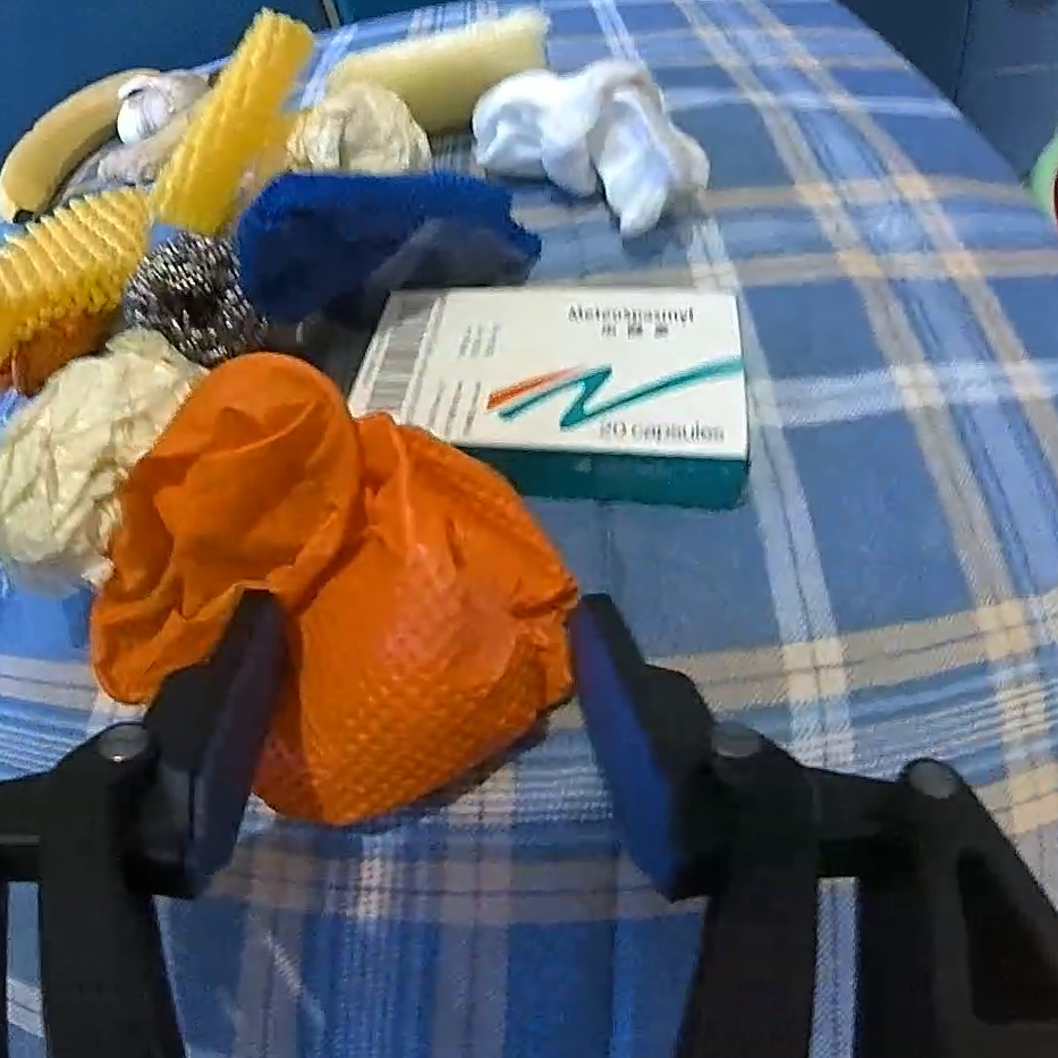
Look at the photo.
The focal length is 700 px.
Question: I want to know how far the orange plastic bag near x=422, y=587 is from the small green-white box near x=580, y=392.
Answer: 63 mm or so.

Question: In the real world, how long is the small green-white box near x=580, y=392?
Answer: That's around 88 mm.

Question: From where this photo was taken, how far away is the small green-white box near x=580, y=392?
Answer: The small green-white box near x=580, y=392 sits about 146 mm away.

